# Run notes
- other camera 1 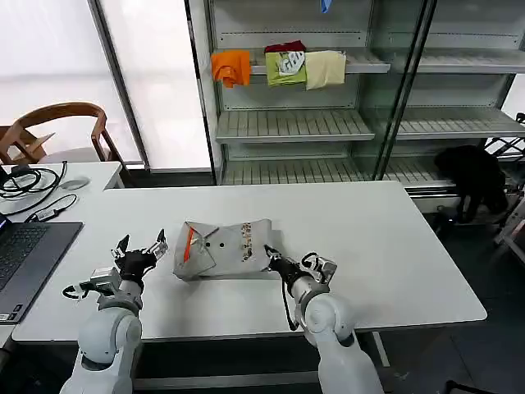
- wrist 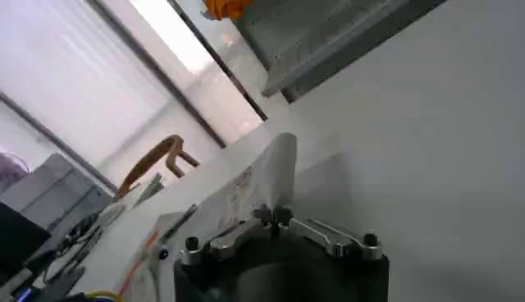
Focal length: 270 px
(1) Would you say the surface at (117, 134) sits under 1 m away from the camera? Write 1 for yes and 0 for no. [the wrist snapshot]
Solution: 0
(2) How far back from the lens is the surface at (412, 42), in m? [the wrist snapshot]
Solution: 0.4
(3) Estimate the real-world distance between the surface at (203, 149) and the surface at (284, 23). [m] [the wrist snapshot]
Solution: 1.2
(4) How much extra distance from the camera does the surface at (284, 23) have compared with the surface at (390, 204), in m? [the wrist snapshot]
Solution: 1.1
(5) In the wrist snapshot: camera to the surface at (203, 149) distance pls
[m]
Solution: 2.1
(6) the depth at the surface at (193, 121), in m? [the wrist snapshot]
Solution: 2.0
